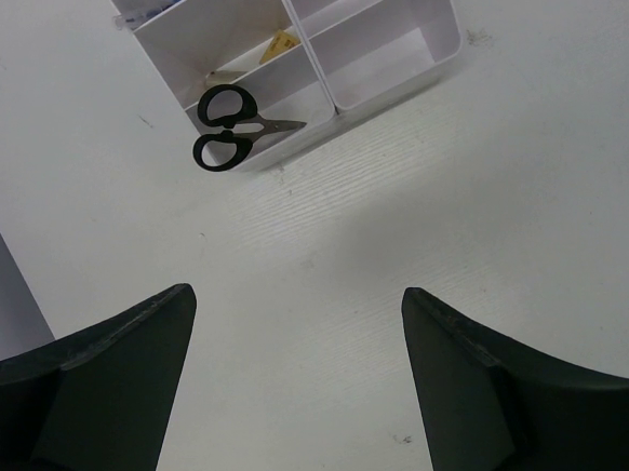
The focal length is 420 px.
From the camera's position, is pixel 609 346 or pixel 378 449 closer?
pixel 609 346

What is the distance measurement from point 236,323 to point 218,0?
10.51 inches

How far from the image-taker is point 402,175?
36.5cm

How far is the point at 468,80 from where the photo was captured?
1.149 feet

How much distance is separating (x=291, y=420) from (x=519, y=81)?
363mm

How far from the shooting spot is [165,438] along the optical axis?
0.422 metres

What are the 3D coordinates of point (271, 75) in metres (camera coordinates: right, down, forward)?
(-0.030, -0.113, 0.300)

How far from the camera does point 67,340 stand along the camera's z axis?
94 mm

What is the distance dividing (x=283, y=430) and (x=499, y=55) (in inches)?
15.20

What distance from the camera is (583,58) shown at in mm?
337

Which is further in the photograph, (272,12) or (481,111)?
(481,111)

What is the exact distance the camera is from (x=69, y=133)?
1.320ft

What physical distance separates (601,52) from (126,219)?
1.419 ft

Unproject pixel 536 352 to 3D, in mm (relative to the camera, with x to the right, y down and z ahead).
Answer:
(47, 25, 87)

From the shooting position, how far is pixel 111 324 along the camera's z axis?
0.103 m

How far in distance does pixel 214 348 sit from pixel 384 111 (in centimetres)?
26.8

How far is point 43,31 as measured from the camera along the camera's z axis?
395 millimetres

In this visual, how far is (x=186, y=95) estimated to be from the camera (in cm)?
30.7

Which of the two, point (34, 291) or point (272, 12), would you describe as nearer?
point (272, 12)

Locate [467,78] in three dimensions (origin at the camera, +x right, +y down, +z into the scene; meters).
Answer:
(0.126, -0.130, 0.350)

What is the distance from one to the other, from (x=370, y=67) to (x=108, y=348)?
327 mm

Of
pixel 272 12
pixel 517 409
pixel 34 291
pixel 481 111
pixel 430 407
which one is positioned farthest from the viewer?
pixel 34 291

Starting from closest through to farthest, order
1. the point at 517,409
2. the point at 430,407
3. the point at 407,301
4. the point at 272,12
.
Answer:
the point at 517,409 < the point at 430,407 < the point at 407,301 < the point at 272,12
